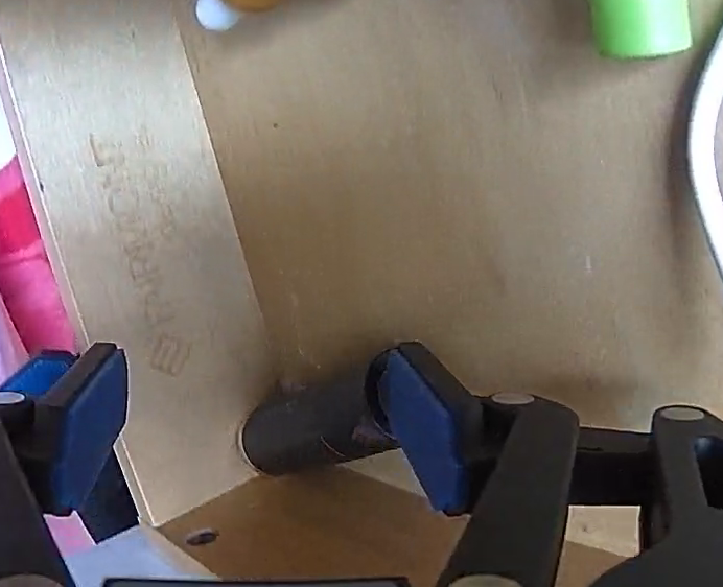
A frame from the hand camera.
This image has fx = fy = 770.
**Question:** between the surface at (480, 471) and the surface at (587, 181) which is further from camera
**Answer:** surface at (587, 181)

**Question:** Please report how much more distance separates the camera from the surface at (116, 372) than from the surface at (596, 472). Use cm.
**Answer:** 2.9

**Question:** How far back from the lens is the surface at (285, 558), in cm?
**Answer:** 19.4

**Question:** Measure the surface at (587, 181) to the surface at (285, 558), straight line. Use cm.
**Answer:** 12.2

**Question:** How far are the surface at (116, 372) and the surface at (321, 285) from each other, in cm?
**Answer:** 8.8

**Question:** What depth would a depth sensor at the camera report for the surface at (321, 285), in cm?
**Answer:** 20.6

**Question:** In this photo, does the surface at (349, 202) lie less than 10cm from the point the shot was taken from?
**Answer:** no

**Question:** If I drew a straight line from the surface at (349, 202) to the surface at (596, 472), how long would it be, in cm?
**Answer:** 10.3

